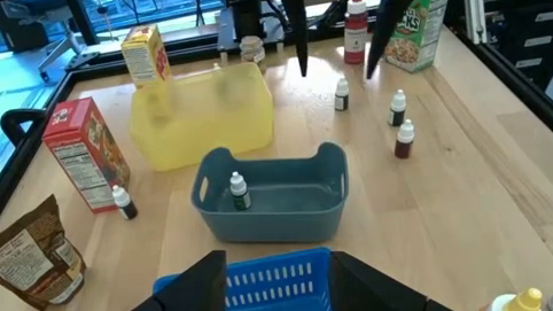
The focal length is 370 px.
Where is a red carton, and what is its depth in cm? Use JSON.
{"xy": [76, 137], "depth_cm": 39.0}
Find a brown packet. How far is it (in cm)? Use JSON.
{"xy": [28, 257], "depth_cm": 33.8}
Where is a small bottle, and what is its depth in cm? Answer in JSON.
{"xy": [127, 209], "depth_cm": 44.4}
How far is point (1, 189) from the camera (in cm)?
51.7
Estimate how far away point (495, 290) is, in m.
0.320
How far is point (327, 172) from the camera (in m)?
0.416
